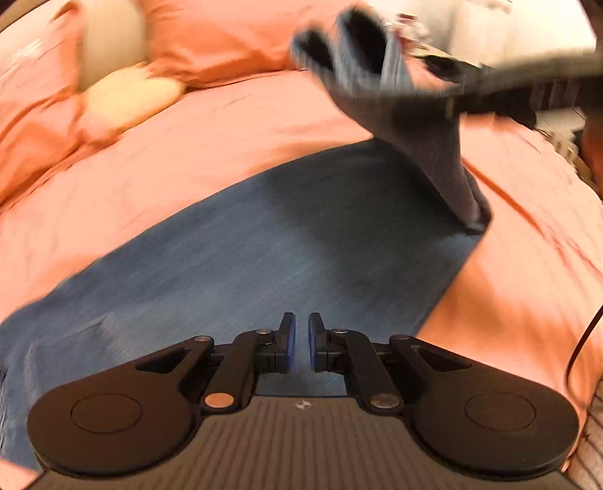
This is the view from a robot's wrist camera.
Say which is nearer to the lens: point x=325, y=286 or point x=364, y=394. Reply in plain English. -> Of point x=364, y=394 and point x=325, y=286, the one nearer the lens is point x=364, y=394.
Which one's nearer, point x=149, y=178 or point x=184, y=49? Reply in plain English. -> Comparing how far point x=149, y=178 and point x=184, y=49 are from the camera, the nearer is point x=149, y=178.
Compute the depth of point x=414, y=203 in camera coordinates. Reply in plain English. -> The camera's distance to point x=414, y=203 comes out to 0.291 m.
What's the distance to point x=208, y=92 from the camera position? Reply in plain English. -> In this image, the depth of point x=208, y=92 is roughly 0.465 m.
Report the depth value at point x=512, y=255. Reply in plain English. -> Point x=512, y=255 lies at roughly 0.276 m from the camera.
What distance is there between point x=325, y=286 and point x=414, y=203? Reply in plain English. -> Measured point to point, point x=325, y=286 and point x=414, y=203 are 0.147 m apart.
